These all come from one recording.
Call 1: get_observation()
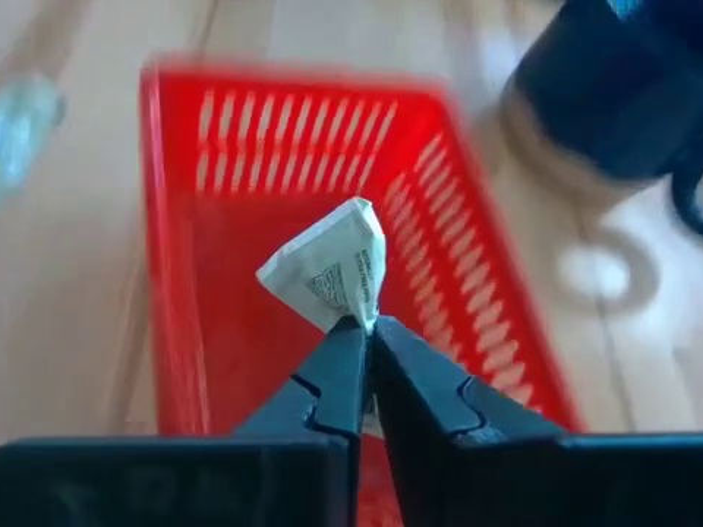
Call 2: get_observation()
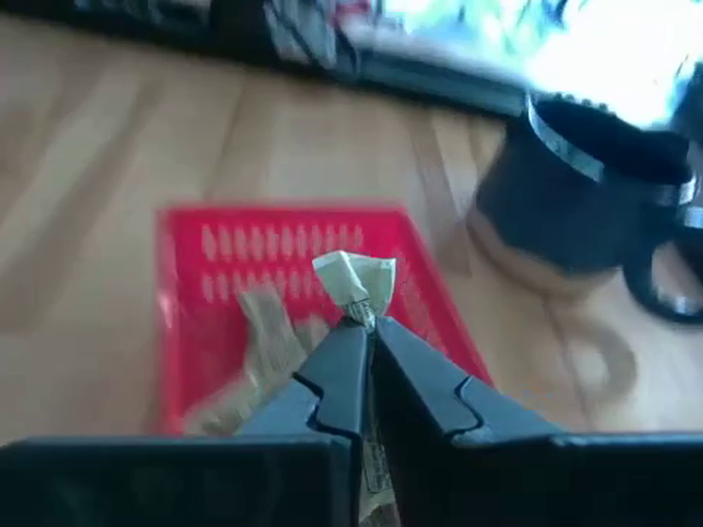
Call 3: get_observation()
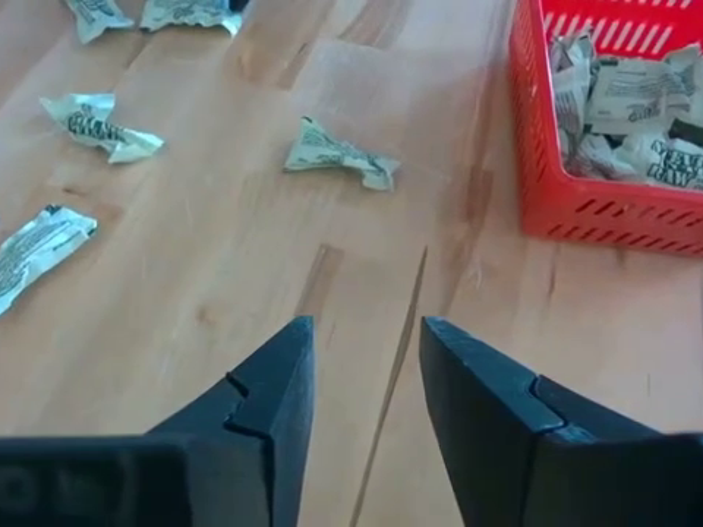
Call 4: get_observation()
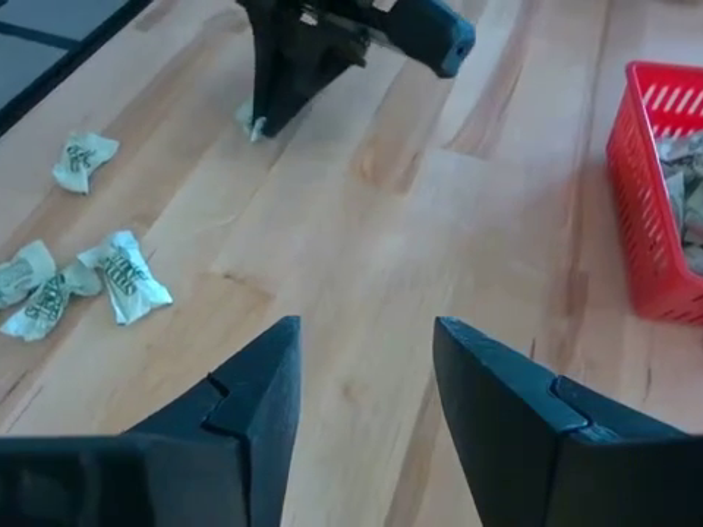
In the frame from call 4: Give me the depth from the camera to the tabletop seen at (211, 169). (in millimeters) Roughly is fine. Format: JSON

{"result_mm": 301}

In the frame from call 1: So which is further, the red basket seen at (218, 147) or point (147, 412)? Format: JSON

{"result": "red basket seen at (218, 147)"}

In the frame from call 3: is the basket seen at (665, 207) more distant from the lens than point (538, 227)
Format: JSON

{"result": false}

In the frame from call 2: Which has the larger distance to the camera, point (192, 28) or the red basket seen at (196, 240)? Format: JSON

{"result": "point (192, 28)"}

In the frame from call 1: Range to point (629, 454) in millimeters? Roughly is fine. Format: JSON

{"result_mm": 36}

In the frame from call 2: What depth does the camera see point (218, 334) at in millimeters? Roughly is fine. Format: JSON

{"result_mm": 219}

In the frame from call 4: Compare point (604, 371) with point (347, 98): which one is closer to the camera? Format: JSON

{"result": "point (604, 371)"}

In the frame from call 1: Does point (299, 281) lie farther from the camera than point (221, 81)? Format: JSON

{"result": false}

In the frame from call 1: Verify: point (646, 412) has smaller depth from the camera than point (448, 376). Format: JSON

{"result": false}

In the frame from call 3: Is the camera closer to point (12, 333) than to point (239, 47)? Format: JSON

{"result": true}

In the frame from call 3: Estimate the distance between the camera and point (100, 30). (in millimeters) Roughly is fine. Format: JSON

{"result_mm": 246}

